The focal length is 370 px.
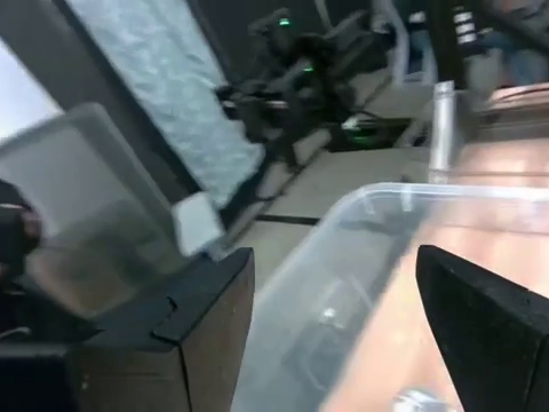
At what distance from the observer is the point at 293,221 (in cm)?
236.3

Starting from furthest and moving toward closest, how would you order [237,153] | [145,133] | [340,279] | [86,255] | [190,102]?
[237,153] → [190,102] → [145,133] → [86,255] → [340,279]

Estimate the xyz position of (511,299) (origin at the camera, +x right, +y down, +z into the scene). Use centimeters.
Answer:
(4.6, 1.8, 6.7)

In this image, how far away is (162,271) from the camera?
131.2 centimetres

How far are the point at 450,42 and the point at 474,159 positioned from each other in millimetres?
171

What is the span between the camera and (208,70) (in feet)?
8.373

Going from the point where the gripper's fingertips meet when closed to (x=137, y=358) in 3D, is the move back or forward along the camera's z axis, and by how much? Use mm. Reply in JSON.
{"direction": "back", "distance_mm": 60}

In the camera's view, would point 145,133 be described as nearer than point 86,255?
No

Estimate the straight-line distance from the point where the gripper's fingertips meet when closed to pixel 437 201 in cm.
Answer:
19.2

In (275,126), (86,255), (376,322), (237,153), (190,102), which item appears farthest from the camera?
(237,153)

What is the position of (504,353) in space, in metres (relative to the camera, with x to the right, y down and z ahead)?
(0.042, 0.027, 0.064)

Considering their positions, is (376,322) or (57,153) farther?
(57,153)

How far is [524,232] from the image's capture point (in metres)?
0.382

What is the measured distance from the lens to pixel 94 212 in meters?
1.186

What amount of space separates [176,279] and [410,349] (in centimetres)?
102.1

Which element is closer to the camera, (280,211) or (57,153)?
(57,153)

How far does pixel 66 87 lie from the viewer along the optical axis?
2142mm

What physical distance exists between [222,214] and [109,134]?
1.450 metres

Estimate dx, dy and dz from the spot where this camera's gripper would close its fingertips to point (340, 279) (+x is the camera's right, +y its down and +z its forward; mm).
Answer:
(35, 43, 199)

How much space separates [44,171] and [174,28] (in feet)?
5.298

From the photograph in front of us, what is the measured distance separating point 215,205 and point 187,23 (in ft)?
3.907

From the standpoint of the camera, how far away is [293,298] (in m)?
0.275

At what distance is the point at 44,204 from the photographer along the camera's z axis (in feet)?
3.746

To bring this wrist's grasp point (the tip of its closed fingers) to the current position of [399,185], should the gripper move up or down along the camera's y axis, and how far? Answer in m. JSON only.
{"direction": "up", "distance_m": 0.034}

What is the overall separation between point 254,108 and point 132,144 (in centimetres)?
166.8

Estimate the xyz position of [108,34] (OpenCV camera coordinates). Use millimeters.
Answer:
(-859, -889, 2007)

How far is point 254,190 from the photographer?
281.9 centimetres
